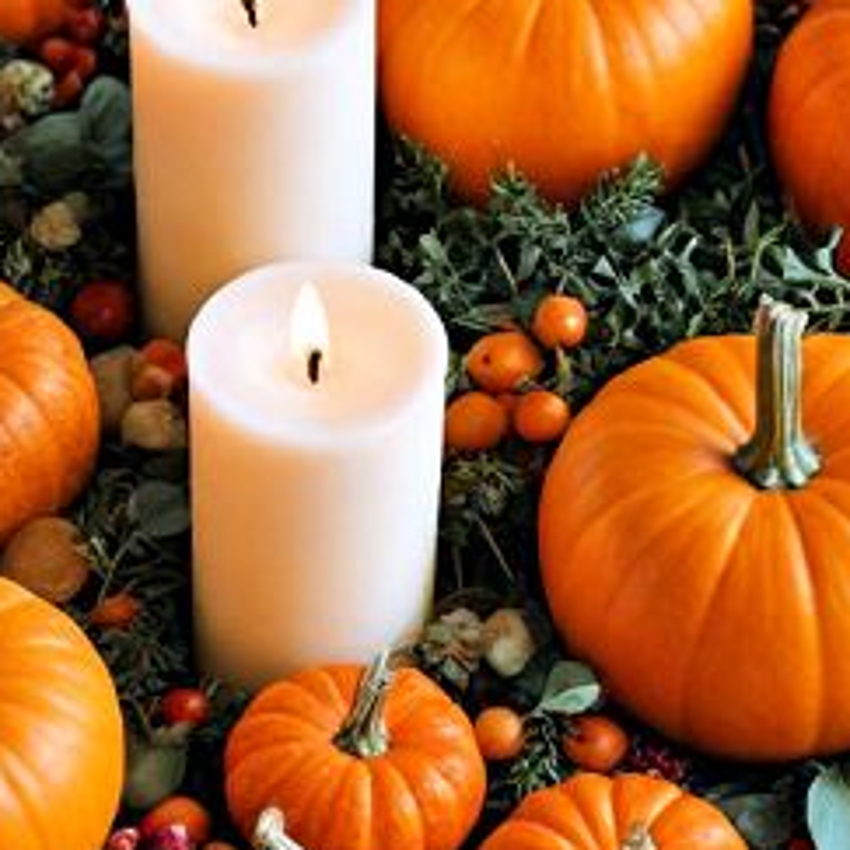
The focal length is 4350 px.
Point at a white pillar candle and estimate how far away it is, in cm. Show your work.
Position in the image: (313, 466)
Opposite edges: (295, 669), (330, 267)
Apparent span = √((330 − 295)² + (669 − 267)²) = 404 px
Actual span ≈ 12.1 cm
Distance from the camera = focal length × actual span ÷ apparent span = 4350 × 12.1 ÷ 404 = 130.3 cm
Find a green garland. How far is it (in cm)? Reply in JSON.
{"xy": [491, 641], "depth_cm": 135.8}
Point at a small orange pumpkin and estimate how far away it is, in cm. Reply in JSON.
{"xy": [771, 540], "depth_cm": 131.0}
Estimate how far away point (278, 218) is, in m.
1.407
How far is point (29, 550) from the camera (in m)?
1.385
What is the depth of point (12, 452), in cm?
137.2
